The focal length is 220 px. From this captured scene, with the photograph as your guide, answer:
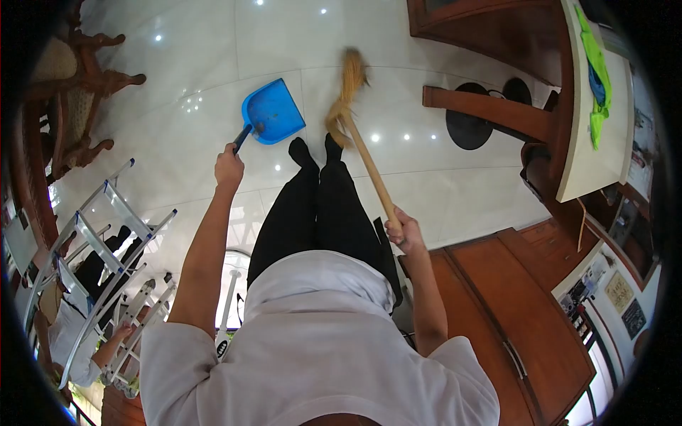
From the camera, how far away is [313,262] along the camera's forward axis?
0.362 metres

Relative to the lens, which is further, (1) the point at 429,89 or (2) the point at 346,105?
(1) the point at 429,89

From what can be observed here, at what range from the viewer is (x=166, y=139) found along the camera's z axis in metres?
1.353

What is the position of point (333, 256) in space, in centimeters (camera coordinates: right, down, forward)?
(-0.2, 8.4, 37.9)

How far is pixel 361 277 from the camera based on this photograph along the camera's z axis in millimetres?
369

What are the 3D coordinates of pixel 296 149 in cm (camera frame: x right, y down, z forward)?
(-19.2, -29.6, 104.1)

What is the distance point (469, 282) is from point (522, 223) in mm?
1126

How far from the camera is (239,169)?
45.1 cm

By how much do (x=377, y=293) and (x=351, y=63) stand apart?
0.865 m

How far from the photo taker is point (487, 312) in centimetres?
95.2

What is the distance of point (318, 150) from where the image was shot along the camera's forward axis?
1083mm

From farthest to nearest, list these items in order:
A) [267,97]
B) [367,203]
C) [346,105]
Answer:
[267,97], [346,105], [367,203]

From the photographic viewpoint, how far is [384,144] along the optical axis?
107.4 centimetres

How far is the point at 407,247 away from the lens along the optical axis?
471 mm

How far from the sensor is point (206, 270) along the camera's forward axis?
278 mm

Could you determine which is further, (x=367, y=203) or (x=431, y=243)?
(x=431, y=243)

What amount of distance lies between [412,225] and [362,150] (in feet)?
0.915

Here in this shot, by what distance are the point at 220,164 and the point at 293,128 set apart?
2.034ft

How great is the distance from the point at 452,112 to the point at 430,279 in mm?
989

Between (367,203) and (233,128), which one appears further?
(233,128)

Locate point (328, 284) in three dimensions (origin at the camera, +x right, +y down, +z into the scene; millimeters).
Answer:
(-10, 121, 336)

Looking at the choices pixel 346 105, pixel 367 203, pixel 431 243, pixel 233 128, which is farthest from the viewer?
pixel 431 243

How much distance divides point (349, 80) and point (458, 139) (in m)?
0.696
